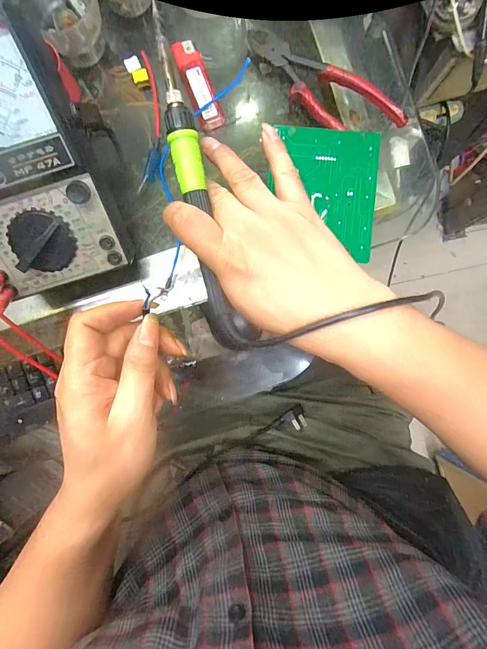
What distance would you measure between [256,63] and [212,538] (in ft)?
1.45

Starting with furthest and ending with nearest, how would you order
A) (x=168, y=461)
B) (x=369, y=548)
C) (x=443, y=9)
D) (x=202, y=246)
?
(x=168, y=461), (x=443, y=9), (x=369, y=548), (x=202, y=246)

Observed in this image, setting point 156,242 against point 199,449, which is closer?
point 156,242

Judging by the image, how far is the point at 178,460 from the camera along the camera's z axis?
0.49m

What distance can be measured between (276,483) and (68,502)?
21.7 centimetres

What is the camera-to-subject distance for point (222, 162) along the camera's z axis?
256mm

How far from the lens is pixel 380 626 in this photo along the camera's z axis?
24.2cm

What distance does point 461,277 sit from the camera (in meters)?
1.23

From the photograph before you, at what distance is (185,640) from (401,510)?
29.4cm

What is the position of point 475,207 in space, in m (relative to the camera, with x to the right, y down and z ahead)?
(0.698, -0.352, 1.031)

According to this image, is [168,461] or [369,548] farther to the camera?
[168,461]

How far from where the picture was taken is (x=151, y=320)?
248mm

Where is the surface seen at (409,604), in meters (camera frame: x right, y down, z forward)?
(0.119, 0.201, 0.246)

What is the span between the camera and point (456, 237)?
1.18m

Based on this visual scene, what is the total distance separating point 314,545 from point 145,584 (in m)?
0.17

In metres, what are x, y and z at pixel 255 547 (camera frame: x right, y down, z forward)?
(0.011, 0.199, 0.306)

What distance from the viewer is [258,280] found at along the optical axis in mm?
229

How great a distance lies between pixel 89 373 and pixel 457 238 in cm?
131.2

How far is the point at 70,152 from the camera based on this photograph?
22.7cm

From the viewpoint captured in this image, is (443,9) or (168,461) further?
(168,461)

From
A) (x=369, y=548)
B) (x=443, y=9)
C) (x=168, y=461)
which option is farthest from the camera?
(x=168, y=461)

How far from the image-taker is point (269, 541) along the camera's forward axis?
312 millimetres

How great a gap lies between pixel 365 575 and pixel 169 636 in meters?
0.15
